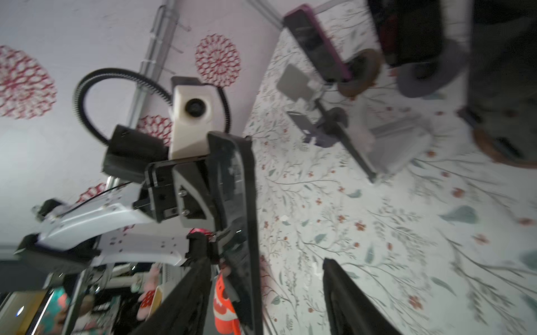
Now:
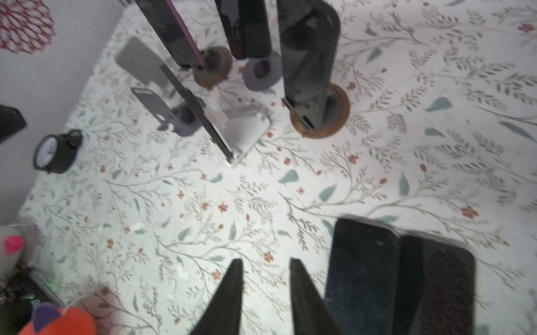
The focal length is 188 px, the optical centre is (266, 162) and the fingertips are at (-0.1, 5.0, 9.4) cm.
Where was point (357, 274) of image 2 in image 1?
out of view
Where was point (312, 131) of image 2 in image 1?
[518, 160]
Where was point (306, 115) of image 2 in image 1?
[506, 134]
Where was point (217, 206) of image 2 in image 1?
[353, 222]
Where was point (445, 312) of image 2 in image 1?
out of view
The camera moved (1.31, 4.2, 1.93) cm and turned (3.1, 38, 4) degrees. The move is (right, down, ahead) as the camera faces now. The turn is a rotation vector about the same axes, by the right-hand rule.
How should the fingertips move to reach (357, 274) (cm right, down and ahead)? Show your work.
In image 1: out of view, so can't triangulate
Depth by eye: about 23.1 cm
Right of the camera: about 11.1 cm
Down from the camera: about 13.0 cm
From the fingertips = (right, down, depth) - fingertips = (11.1, 13.0, 23.1) - (-0.1, 5.0, 9.4) = (11.2, 8.0, 13.7) cm
Between the fingers? no
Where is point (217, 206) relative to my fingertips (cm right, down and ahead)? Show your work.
In image 1: (353, 222)
Lens distortion: small
Corrected for the turn = (353, 222) rotated by (-3.1, -38, -4) degrees = (227, 227)
Parallax in y = 227 - 206 = 21 px
Pixels from centre = 227 - 162 = 65 px
Depth = (focal length * move down - pixels from centre * move ahead) / parallax = (188 * 4.2 - 65 * 1.93) / 21 = (789.6 - 125.45) / 21 = 664.15 / 21 = 31.6 cm
Right of the camera: about -8.4 cm
Down from the camera: about 6.9 cm
From the fingertips = (right, down, depth) - fingertips = (-8.4, 6.9, 31.6) - (-0.1, 5.0, 9.4) = (-8.3, 1.9, 22.2) cm
Between the fingers? no
